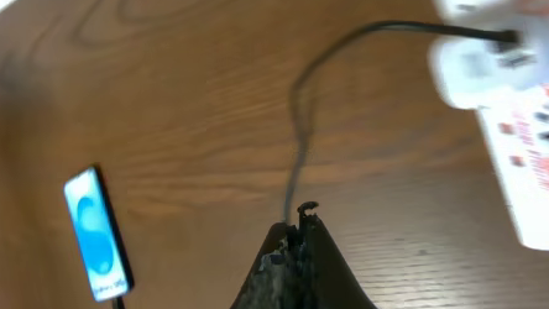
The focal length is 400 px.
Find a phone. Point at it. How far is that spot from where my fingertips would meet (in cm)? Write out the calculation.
Where the fingertips would meet: at (281, 253), depth ≈ 9.5 cm
Phone: at (105, 261), depth ≈ 49.3 cm
Forward = object depth − fingertip depth = 49.3 − 9.5 = 39.8 cm
Right of the fingertips ≈ -21.8 cm
Down from the fingertips ≈ 15.8 cm
Total distance = √(forward² + right² + down²) = √(39.8² + (-21.8)² + 15.8²) = 48.1 cm
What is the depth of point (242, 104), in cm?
40.0
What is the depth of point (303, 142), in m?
0.369
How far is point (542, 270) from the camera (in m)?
0.280
